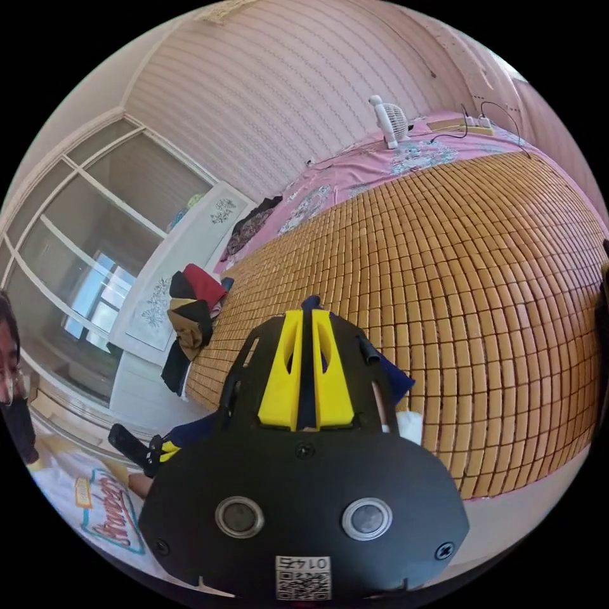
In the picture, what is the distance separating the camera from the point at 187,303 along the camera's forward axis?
0.727 m

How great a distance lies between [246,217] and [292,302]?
1.282 metres

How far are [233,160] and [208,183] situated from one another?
0.398 meters

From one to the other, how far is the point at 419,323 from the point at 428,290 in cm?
6.2

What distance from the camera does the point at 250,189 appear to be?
5.248 feet

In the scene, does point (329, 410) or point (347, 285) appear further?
point (347, 285)

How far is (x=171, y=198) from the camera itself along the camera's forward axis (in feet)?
4.119

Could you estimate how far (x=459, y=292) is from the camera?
0.718 ft

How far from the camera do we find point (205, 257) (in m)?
1.291

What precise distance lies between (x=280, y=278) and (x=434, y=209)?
494mm

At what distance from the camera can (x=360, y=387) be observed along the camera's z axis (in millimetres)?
68

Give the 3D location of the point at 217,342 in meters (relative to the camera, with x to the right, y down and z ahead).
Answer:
(-0.359, 0.130, 0.666)

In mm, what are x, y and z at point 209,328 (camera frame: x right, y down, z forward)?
(-430, 78, 725)

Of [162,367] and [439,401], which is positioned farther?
[162,367]

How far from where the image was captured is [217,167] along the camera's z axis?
1.367m

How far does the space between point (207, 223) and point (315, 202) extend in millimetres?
1105

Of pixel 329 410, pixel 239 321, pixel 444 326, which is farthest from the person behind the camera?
pixel 239 321

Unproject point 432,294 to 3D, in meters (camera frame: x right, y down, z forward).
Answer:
(0.210, -0.027, 0.250)

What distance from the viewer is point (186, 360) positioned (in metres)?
0.761

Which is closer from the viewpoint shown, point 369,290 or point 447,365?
point 447,365

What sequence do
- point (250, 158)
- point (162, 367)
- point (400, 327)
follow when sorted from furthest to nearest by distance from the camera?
point (250, 158), point (162, 367), point (400, 327)

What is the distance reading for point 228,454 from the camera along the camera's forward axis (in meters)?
0.041

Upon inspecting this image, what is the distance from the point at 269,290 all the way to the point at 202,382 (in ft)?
1.484
